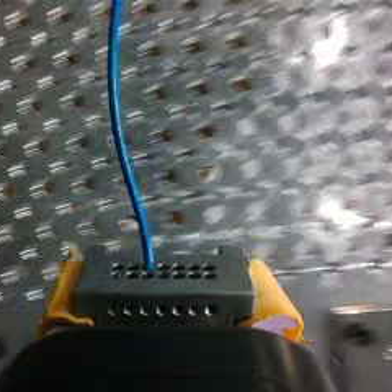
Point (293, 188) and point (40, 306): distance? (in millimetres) 132
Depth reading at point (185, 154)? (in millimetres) 231
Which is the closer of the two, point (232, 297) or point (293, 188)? point (232, 297)
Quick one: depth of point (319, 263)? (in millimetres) 235
